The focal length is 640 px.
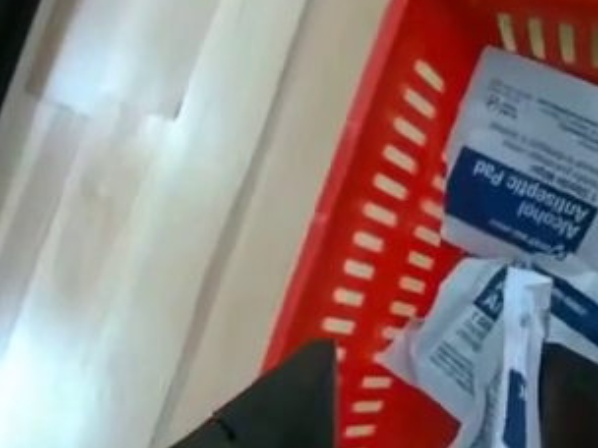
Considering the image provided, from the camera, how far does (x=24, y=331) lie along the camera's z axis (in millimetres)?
265

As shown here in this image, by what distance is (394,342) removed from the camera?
0.166m

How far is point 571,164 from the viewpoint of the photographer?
0.484 feet

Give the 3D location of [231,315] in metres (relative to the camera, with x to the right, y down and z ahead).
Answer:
(-0.022, 0.031, 0.217)

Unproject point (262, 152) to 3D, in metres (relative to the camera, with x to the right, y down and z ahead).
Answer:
(-0.011, -0.024, 0.222)

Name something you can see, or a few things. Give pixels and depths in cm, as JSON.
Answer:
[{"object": "folded strip", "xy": [512, 429], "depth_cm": 13.4}]

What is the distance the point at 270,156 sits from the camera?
0.220 m

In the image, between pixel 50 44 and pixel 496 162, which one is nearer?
pixel 496 162

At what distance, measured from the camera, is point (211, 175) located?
9.11 inches

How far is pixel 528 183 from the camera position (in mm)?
153

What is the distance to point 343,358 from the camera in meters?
0.156

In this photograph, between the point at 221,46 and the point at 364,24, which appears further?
the point at 221,46

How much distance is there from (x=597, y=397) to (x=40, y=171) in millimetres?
249

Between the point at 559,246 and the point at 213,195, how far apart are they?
0.123m

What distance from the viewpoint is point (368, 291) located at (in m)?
0.156

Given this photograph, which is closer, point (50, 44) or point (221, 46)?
point (221, 46)

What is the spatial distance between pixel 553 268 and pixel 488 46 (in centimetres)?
5.5

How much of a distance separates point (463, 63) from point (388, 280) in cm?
5.6
